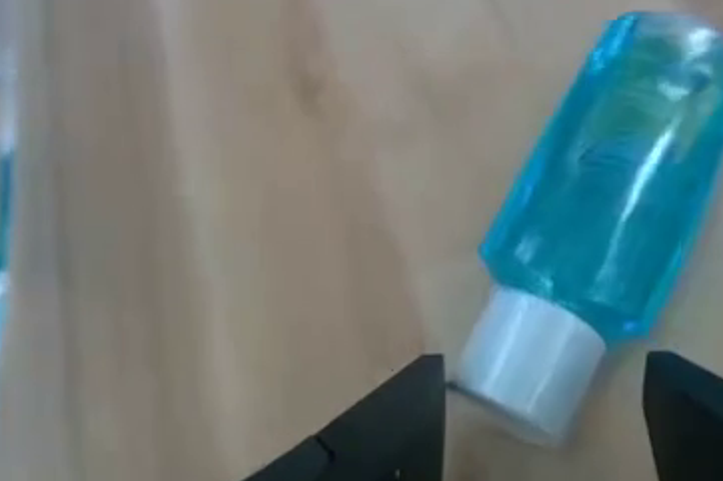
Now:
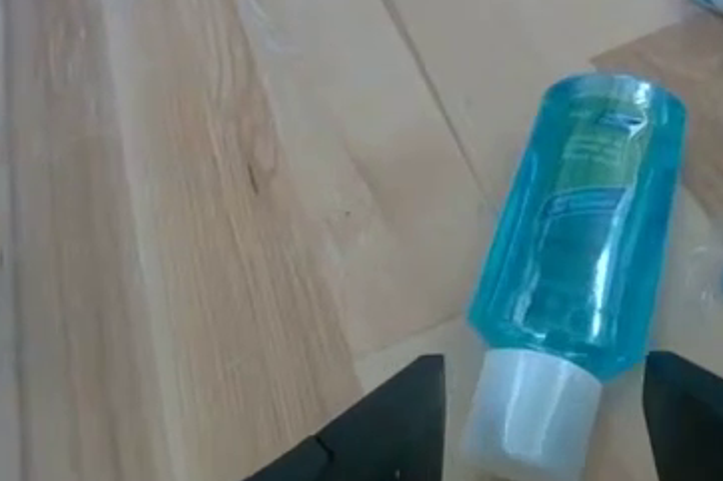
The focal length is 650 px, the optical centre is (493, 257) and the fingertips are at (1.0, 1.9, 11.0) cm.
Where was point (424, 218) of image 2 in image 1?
[478, 129]
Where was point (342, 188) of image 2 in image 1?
[394, 100]
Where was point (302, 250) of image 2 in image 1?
[353, 162]
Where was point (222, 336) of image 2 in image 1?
[271, 243]
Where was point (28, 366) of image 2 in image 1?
[74, 265]
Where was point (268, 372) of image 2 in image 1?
[318, 280]
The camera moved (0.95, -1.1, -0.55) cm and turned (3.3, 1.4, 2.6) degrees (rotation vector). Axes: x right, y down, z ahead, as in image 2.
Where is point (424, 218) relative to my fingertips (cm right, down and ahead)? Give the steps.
Match in image 1: (478, 129)
Lens distortion: small
Without the rotation = (478, 129) rotated by (-3.3, -1.4, -2.6) degrees = (457, 169)
Disparity in y = 169 - 218 = -49 px
Pixels from centre = 169 - 257 = -88 px
Depth = (focal length × move down - pixels from centre × move ahead) / disparity = (650 × (-1.1) - (-88) × (-0.55)) / (-49) = (-715 - 48.4) / (-49) = -763.4 / (-49) = 15.6 cm
Right of the camera = (x - centre x) × depth / focal length = (424 - 493) × 15.6 / 650 = -1.7 cm
Down from the camera = (y - centre y) × depth / focal length = (218 - 257) × 15.6 / 650 = -0.9 cm
Offset = (right, down, depth) - fingertips = (-1.7, -0.9, 15.6) - (1.0, 1.9, 11.0) = (-2.7, -2.8, 4.6) cm
Is that point where the fingertips would close? no
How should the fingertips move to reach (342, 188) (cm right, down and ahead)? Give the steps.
Match in image 1: (394, 100)
Lens distortion: small
Without the rotation = (394, 100) rotated by (-3.3, -1.4, -2.6) degrees = (373, 143)
Disparity in y = 143 - 188 = -45 px
Pixels from centre = 143 - 257 = -114 px
Depth = (focal length × move down - pixels from centre × move ahead) / disparity = (650 × (-1.1) - (-114) × (-0.55)) / (-45) = (-715 - 62.7) / (-45) = -777.7 / (-45) = 17.3 cm
Right of the camera = (x - centre x) × depth / focal length = (342 - 493) × 17.3 / 650 = -4.0 cm
Down from the camera = (y - centre y) × depth / focal length = (188 - 257) × 17.3 / 650 = -1.8 cm
Offset = (right, down, depth) - fingertips = (-4.0, -1.8, 17.3) - (1.0, 1.9, 11.0) = (-5.0, -3.7, 6.3) cm
Is that point where the fingertips would close? no
